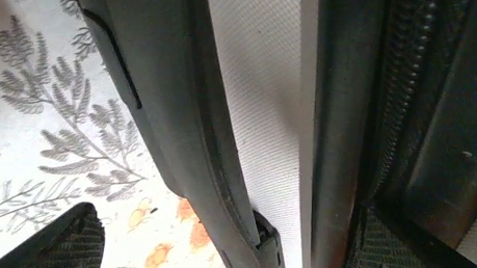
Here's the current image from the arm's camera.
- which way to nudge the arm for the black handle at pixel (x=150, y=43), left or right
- Hmm, left.
